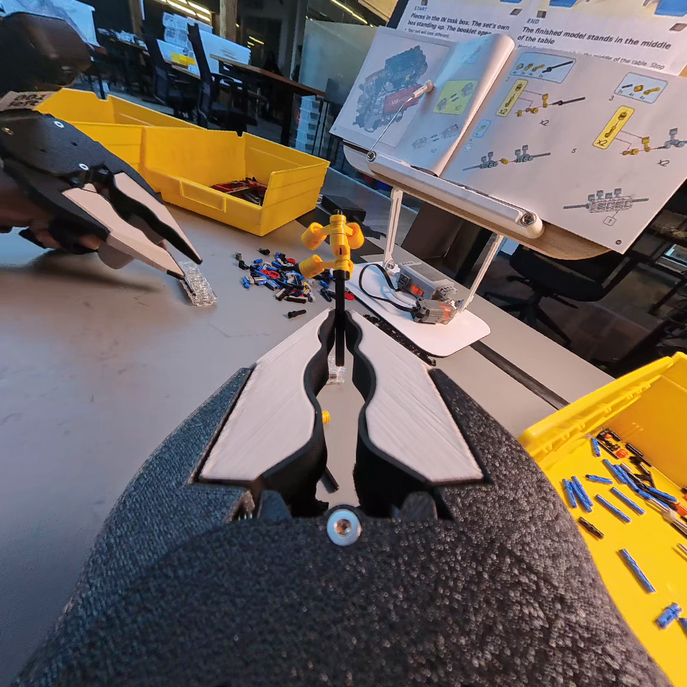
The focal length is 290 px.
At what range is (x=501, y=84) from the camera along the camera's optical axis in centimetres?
28.0

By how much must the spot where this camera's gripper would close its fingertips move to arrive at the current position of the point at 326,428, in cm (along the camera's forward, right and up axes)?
(7.9, -1.3, -8.3)

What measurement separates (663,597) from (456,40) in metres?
0.51

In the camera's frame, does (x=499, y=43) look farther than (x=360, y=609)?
Yes

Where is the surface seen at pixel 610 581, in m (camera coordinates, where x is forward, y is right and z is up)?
(0.188, 0.175, -0.156)

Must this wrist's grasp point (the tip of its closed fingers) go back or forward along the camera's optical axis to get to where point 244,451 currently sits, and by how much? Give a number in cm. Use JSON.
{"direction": "back", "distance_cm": 8.3}

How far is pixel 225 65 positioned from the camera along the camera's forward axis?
3074 mm

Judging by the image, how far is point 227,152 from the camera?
0.61 metres

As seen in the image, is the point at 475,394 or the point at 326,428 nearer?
the point at 326,428

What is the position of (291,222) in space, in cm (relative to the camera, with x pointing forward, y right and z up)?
(58.1, -10.6, 24.5)

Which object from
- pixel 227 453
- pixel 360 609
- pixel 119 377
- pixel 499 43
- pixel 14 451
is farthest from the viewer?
pixel 499 43

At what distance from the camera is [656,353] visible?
1238 mm

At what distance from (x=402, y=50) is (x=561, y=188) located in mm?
253

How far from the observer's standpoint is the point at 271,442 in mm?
72

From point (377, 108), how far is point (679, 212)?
167.1cm

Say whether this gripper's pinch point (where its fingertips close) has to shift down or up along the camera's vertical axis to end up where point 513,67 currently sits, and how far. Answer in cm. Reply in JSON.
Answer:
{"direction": "up", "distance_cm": 24.9}

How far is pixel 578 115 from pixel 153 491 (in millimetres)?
386

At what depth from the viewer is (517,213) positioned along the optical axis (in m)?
0.27

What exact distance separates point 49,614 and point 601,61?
507mm

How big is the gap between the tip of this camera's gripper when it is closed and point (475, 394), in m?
0.22

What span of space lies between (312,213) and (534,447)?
64.3 centimetres

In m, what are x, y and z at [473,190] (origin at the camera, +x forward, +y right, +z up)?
(0.292, 0.132, 0.155)

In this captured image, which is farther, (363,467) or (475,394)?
(475,394)

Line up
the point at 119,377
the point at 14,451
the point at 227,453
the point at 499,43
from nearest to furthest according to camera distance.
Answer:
the point at 227,453, the point at 14,451, the point at 119,377, the point at 499,43

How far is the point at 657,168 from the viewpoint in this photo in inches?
9.15

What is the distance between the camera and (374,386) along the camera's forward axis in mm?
90

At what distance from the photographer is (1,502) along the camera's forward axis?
0.484 feet
